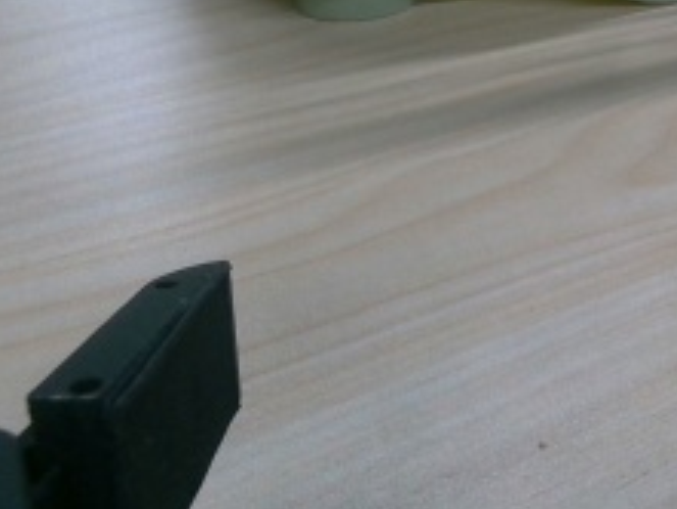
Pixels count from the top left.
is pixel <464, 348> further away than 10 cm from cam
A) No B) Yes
B
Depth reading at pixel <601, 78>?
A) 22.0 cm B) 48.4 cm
A
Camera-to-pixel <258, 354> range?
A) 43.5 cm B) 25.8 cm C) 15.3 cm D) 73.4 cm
C
